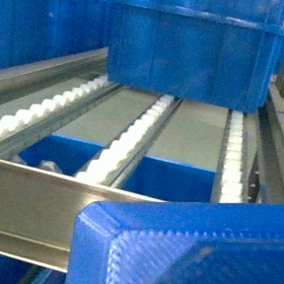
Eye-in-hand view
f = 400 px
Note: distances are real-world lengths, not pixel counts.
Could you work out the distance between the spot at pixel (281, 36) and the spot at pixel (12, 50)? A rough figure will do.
0.49 m.
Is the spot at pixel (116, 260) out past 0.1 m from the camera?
No.
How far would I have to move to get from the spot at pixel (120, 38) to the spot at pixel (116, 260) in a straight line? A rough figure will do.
0.78 m.
